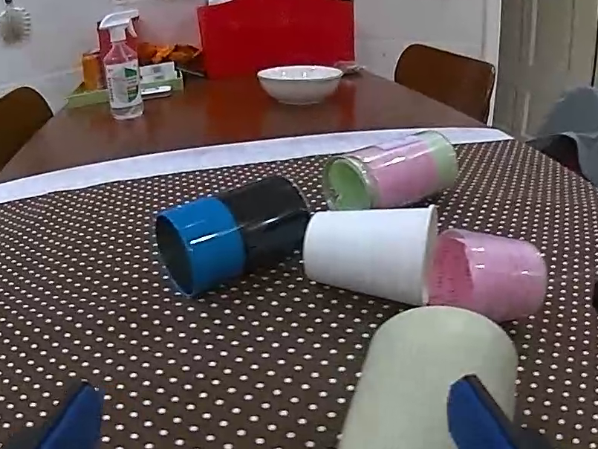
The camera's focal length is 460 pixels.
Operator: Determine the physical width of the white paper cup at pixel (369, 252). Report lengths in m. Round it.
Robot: Maybe 0.06m.
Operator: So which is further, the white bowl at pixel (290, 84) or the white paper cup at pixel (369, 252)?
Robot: It would be the white bowl.
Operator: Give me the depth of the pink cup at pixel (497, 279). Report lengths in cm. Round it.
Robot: 27cm from the camera.
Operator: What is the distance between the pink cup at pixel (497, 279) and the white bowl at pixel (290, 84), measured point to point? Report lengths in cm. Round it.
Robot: Around 65cm, point to point.
